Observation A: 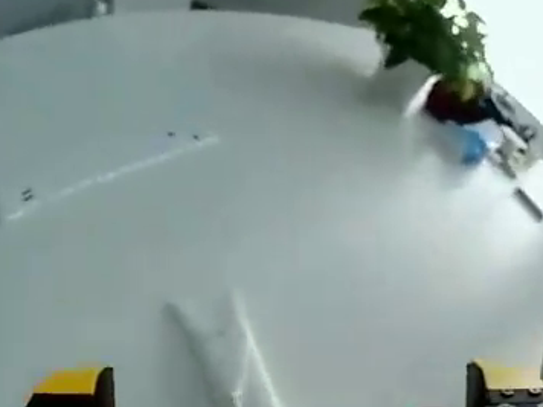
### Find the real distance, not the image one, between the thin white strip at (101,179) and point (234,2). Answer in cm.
280.4 cm

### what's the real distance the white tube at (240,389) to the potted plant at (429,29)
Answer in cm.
78.1 cm

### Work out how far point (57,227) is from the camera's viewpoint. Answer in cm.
26.4 cm

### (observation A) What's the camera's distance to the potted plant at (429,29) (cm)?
61.1 cm

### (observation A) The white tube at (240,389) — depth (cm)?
22.1 cm

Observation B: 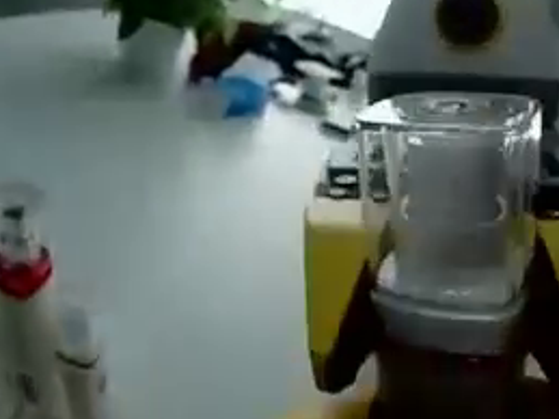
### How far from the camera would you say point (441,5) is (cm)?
14.9 cm

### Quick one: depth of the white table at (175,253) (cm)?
50.4 cm

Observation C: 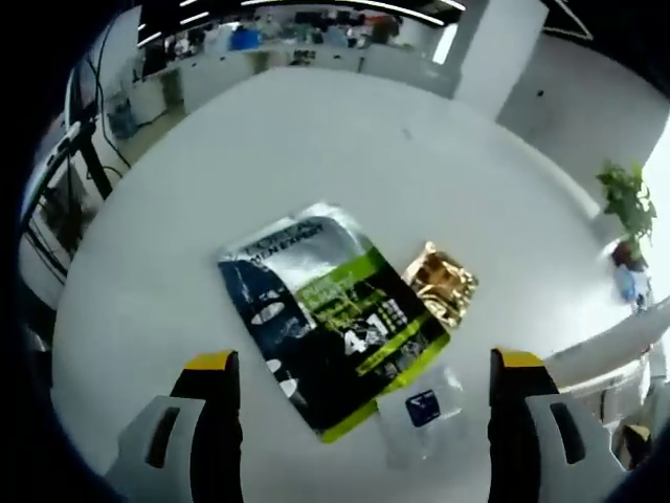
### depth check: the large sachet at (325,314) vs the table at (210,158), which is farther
The table

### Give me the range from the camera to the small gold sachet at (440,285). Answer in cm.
17.9 cm

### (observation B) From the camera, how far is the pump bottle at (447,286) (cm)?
7.1 cm

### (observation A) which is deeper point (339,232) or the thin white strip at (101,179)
Point (339,232)

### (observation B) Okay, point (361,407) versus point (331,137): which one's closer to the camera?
Point (361,407)

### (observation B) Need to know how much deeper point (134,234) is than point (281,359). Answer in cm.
9.9 cm

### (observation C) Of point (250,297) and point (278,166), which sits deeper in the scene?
Point (278,166)

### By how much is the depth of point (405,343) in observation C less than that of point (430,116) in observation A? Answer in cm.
65.3 cm

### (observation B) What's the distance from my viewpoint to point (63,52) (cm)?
95.8 cm

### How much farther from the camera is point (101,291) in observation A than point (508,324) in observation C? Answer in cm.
6.8 cm

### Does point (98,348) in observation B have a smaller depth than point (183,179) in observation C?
No

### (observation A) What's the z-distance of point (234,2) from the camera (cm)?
248.3 cm

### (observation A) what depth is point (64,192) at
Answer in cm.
29.2 cm

